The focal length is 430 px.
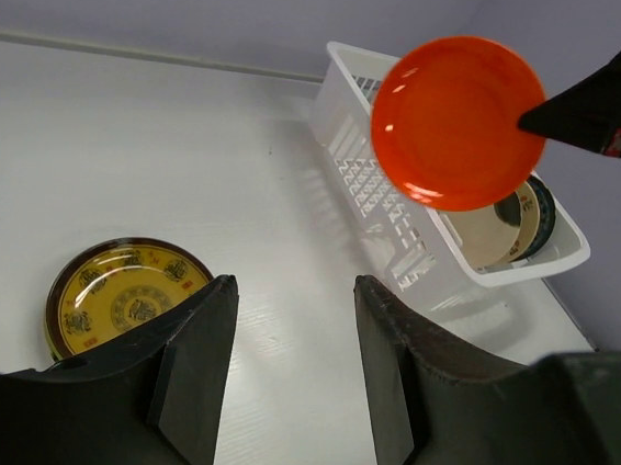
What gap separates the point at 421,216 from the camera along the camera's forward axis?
494mm

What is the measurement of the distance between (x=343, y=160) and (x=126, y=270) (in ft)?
1.306

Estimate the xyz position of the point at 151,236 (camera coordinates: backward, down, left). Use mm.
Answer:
(-466, 4, 172)

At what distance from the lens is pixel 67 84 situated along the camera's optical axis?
54.3 cm

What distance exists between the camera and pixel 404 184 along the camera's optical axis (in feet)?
1.357

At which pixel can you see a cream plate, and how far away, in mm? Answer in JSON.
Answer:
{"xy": [484, 235], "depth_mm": 654}

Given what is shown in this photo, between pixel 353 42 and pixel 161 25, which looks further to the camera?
pixel 353 42

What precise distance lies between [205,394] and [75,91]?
1.834 ft

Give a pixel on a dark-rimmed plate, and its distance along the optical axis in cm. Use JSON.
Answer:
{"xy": [546, 213], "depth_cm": 64.1}

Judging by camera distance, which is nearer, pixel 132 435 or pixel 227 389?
pixel 132 435

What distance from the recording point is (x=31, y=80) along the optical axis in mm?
521

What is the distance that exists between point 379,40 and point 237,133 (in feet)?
1.357

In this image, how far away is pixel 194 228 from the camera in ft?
1.636

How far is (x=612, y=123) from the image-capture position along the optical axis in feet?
1.023

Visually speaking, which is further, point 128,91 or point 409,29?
point 409,29

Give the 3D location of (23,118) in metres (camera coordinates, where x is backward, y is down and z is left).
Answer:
(-0.483, -0.129, 0.325)

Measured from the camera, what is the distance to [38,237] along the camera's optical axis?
409 millimetres

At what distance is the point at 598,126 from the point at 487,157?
0.294 feet

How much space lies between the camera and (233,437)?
381mm
